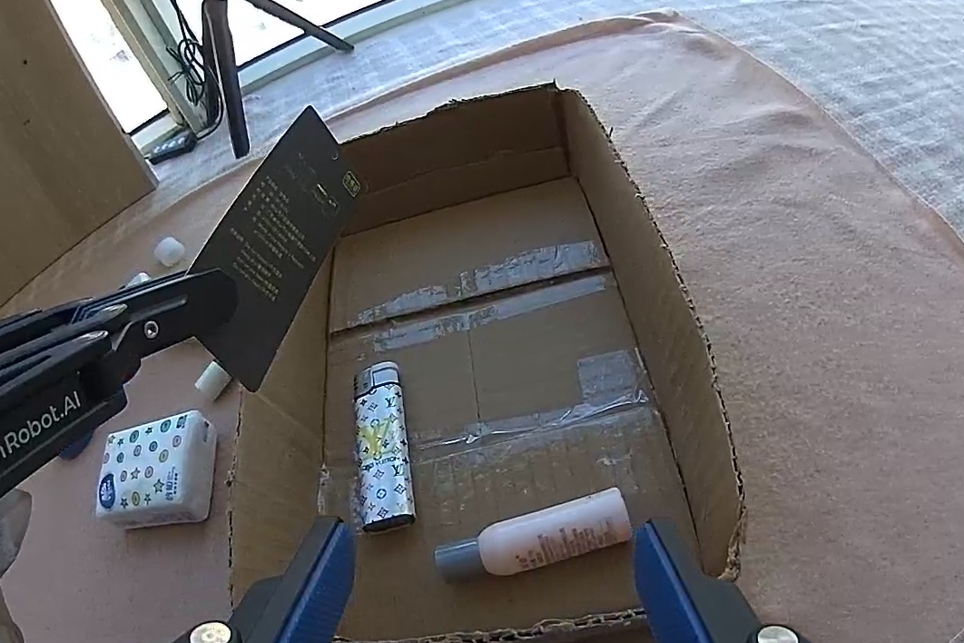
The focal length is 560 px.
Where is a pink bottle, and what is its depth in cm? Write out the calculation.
Position in the image: (545, 543)
Edge pixels: (438, 570), (628, 512)
Span in the image = sqrt((628 - 438)^2 + (570 - 512)^2) = 199 px
Physical span: about 7.2 cm
Distance = focal length * physical span / span in the image = 560 * 7.2 / 199 = 20.3 cm
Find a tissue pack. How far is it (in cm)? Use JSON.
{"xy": [159, 470], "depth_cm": 24.9}
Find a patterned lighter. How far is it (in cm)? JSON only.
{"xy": [383, 448], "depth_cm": 23.5}
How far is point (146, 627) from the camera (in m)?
0.236
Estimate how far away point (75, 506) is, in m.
0.289
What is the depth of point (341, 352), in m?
0.288
